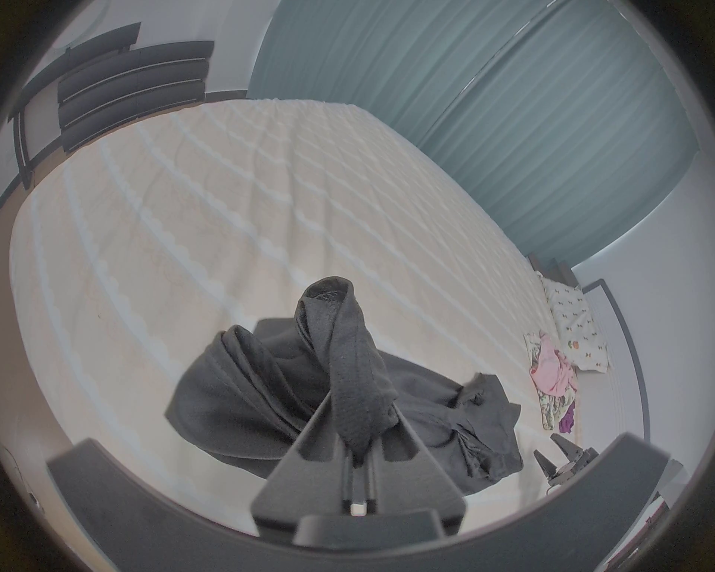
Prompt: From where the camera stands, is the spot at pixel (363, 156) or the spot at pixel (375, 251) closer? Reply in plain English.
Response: The spot at pixel (375, 251).

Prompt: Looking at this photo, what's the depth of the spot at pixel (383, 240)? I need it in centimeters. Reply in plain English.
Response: 32.1 cm.

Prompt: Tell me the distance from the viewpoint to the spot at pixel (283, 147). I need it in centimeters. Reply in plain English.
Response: Estimated at 32.0 cm.

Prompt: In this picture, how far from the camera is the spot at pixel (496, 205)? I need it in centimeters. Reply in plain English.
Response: 120.1 cm or so.

